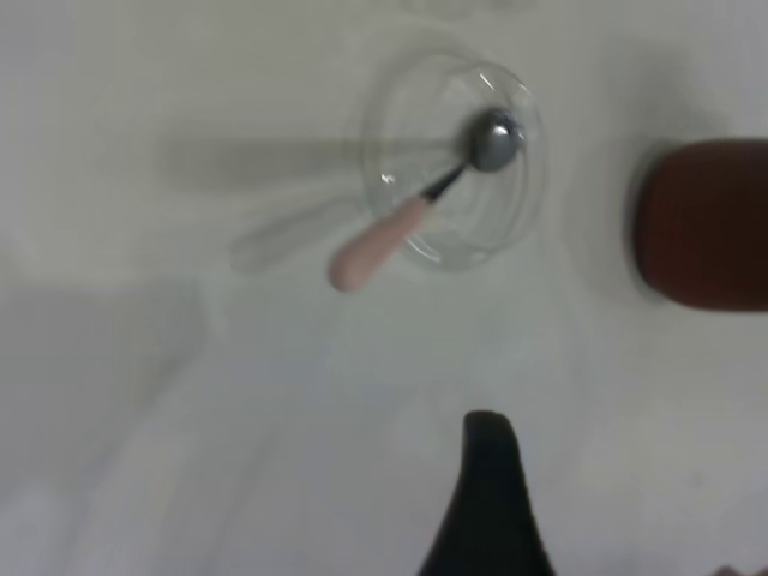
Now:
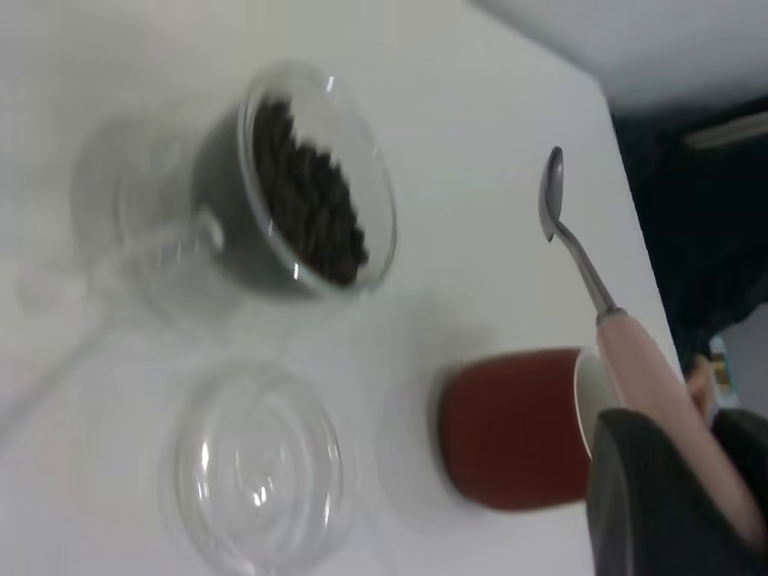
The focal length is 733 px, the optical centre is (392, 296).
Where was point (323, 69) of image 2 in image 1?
out of view
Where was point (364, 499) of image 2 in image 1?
[542, 241]
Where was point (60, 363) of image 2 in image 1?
out of view
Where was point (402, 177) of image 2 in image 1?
out of view
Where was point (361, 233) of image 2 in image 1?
out of view
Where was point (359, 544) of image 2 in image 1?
[526, 280]
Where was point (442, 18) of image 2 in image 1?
out of view
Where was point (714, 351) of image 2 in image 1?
out of view
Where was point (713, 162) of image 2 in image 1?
out of view
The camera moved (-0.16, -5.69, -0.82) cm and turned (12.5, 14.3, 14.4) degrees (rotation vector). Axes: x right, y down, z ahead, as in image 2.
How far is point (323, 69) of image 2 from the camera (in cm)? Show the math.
Match in image 1: out of view, so can't triangulate
Depth by eye ≈ 43.8 cm
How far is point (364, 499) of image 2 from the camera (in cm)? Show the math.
Match in image 1: (542, 241)
Lens distortion: small
Corrected for the turn = (542, 241) rotated by (-12.5, -14.3, -14.4) degrees = (360, 388)
Parallax in y = 388 - 499 = -111 px
Pixels from centre = 388 - 296 = 92 px
Depth = (focal length × move down - pixels from centre × move ahead) / parallax = (733 × (-5.69) - 92 × (-0.82)) / (-111) = (-4170.77 - (-75.44)) / (-111) = -4095.33 / (-111) = 36.9 cm
